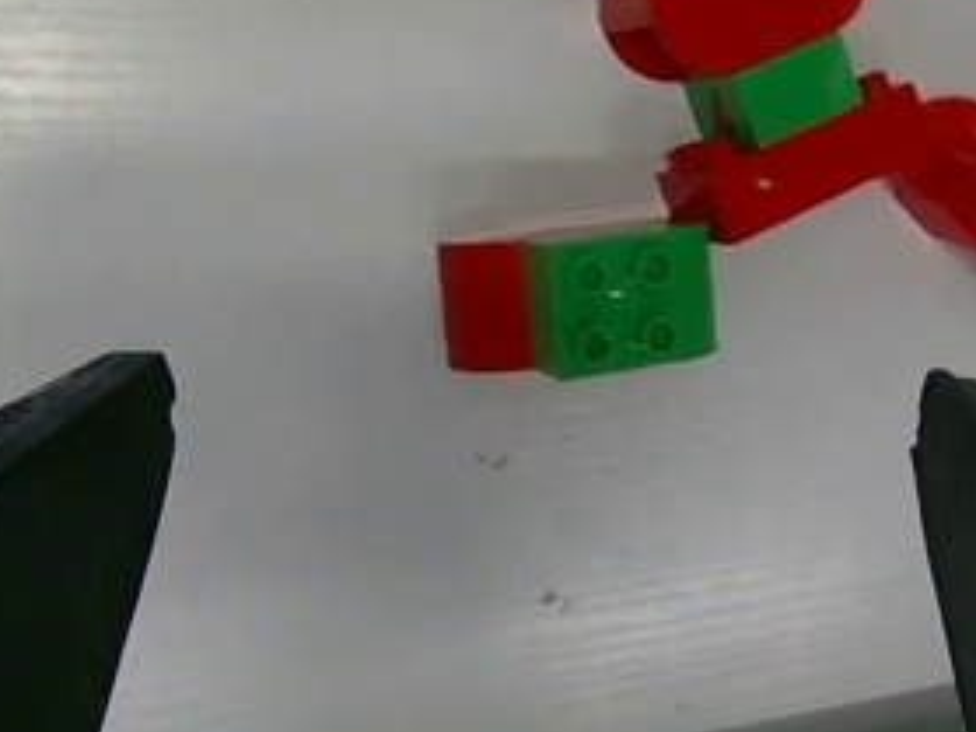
Input: the green brick near [617, 299], width
I need it in cm. Digits only.
Output: 4.3
Input: Quick one: depth of the green brick near [617, 299] in cm? Digits only.
Output: 31.6
